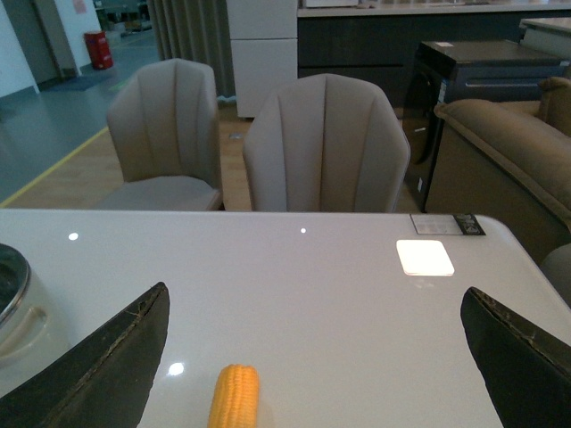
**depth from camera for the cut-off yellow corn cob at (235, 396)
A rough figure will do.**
approximately 36 cm

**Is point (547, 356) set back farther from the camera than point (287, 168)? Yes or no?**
no

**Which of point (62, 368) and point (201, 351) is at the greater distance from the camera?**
point (201, 351)

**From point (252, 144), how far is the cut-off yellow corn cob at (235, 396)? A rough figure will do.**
approximately 73 cm

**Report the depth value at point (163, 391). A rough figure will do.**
approximately 42 cm

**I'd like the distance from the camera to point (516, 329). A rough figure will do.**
approximately 8 cm

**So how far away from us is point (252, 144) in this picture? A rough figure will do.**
approximately 98 cm

